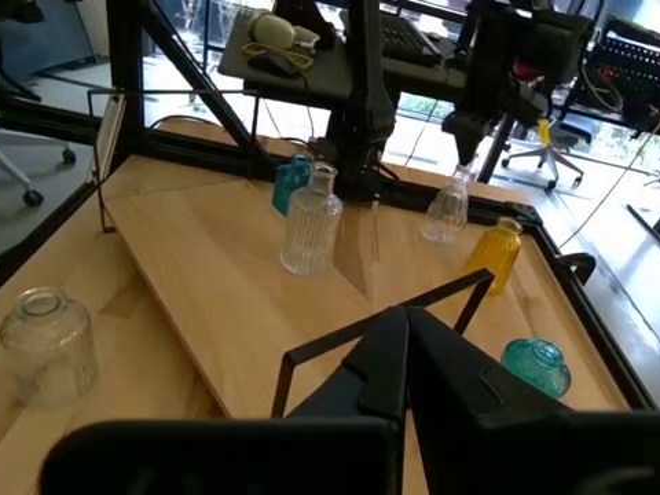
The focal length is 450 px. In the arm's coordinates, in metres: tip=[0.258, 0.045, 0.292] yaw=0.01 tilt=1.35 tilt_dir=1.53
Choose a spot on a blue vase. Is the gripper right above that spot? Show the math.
Blue vase: pixel (532, 359)
Spot straight below the gripper: below the picture
Error right in the picture ≈ 0.204 m
Error up in the picture ≈ 0.223 m
Picture right, in the arm's axes = (cos(yaw), sin(yaw)) = (cos(0.01), sin(0.01)) = (1.000, 0.010)
Picture up, in the arm's axes = (-sin(yaw), cos(yaw)) = (-0.010, 1.000)
Move = error right × picture right + error up × picture up = 0.204 × (1.000, 0.010) + 0.223 × (-0.010, 1.000) = (0.202, 0.225) m
New position = tip + move = (0.258, 0.045) + (0.202, 0.225) = (0.460, 0.270) m
Distance to move = √(0.202² + 0.225²) = 0.302 m
Lined up (within 0.02 m)? 0.302 ≥ 0.02, so no
